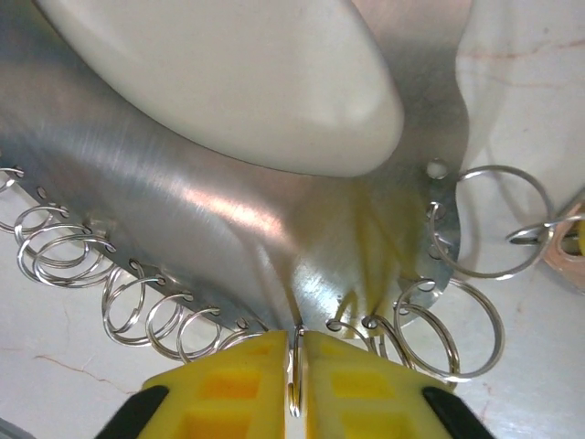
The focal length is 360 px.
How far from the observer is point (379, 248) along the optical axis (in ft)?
0.285

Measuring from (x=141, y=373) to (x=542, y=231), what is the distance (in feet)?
0.458

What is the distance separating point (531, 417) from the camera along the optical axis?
9.2 cm

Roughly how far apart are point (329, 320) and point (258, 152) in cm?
4.9

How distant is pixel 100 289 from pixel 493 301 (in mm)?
124

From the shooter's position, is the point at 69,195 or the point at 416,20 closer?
the point at 416,20

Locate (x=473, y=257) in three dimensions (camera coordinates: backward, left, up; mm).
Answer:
(-82, -42, -9)

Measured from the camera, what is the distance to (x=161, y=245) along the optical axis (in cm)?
10.8

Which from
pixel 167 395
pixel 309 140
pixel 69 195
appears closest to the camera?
pixel 167 395

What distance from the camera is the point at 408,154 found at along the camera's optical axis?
0.078 metres

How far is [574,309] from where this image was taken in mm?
79

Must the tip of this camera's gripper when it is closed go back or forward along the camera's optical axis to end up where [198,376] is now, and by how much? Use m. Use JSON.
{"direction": "back", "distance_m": 0.026}

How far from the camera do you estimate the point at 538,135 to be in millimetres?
70

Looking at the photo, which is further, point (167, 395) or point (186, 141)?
point (186, 141)

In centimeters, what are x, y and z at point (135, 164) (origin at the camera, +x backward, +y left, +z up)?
(-10.1, 4.4, 1.6)

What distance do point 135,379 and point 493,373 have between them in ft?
0.410

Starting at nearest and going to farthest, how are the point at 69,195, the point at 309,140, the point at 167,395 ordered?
the point at 167,395 → the point at 309,140 → the point at 69,195

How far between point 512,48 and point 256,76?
2.04 inches

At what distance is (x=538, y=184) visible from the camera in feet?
0.238

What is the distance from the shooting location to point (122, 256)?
0.115m

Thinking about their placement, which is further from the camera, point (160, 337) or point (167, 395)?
point (160, 337)

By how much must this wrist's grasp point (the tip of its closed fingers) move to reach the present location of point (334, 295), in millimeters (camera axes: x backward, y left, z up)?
(-1, -10, 13)

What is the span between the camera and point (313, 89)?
80mm

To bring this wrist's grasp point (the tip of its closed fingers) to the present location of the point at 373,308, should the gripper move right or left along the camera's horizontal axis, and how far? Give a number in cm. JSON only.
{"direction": "right", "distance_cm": 2.0}

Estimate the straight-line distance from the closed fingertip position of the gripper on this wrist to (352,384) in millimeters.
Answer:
24

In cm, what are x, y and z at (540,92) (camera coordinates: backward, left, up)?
(-6.7, -4.7, 2.4)

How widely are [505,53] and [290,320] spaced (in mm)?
81
